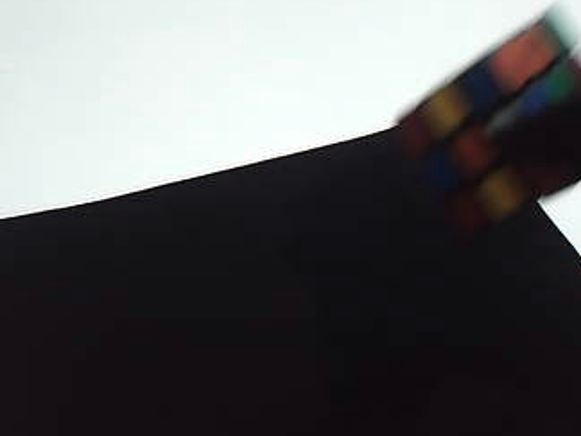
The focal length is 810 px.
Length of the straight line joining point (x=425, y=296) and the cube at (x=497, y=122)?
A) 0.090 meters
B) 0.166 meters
B
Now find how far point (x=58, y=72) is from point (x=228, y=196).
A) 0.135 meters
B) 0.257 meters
A
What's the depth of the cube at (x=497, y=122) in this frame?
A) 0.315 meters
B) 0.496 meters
A
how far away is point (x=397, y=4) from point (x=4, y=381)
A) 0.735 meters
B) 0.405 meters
B
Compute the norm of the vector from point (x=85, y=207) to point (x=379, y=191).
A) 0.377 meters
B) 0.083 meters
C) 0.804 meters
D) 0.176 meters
D
